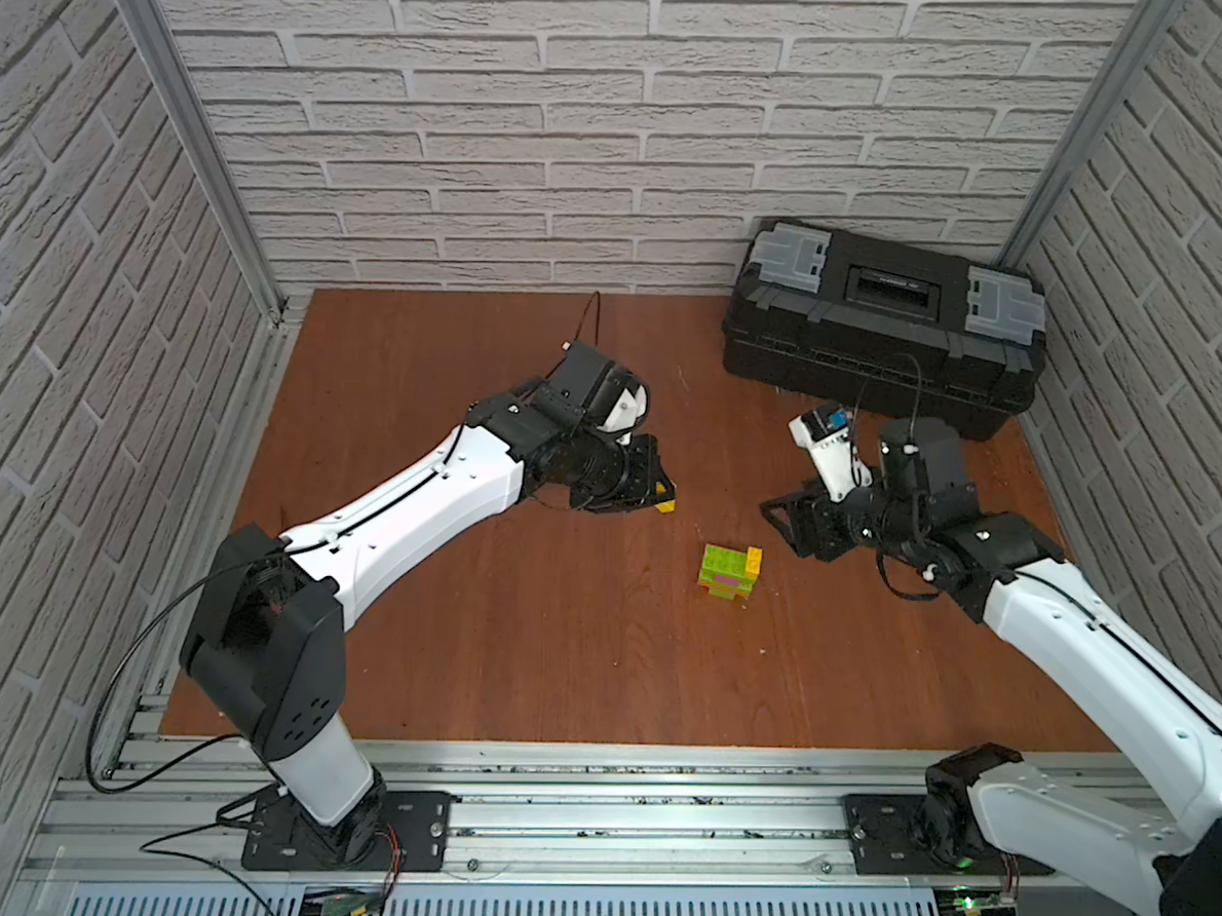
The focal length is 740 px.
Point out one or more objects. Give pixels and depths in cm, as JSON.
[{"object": "black plastic toolbox", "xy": [810, 306], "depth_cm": 99.8}]
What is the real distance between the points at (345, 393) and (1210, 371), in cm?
109.1
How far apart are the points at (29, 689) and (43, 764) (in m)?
0.089
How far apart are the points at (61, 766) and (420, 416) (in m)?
0.561
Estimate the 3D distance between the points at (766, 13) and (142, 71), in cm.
76.5
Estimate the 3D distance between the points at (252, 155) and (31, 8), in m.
0.339
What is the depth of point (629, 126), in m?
1.023
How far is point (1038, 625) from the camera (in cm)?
52.1
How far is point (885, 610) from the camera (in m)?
0.911
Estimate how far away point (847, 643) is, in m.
0.888
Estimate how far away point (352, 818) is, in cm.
64.7
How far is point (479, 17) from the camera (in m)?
0.904
